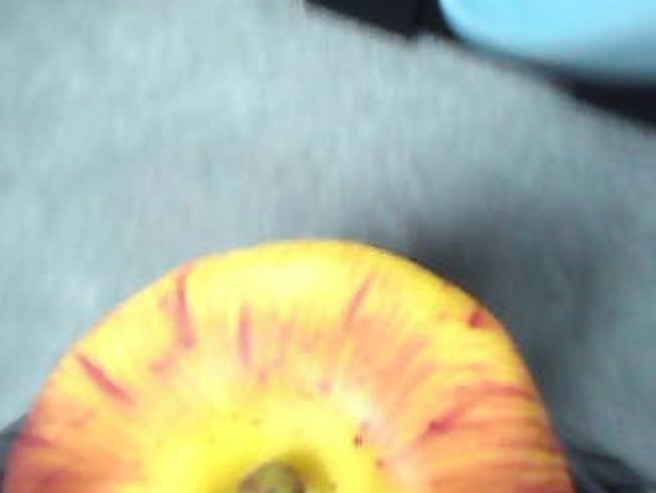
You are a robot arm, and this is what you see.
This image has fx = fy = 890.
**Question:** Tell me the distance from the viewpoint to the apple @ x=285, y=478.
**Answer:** 0.087 m

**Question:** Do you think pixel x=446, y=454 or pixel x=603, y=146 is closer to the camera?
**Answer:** pixel x=446, y=454

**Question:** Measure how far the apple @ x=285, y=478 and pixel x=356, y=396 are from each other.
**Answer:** 0.011 m

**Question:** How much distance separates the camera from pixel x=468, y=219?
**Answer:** 0.169 m

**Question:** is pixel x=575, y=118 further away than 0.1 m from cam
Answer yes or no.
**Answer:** yes

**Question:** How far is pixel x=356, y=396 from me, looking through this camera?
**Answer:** 0.092 m

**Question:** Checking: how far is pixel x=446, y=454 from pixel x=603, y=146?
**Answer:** 0.101 m

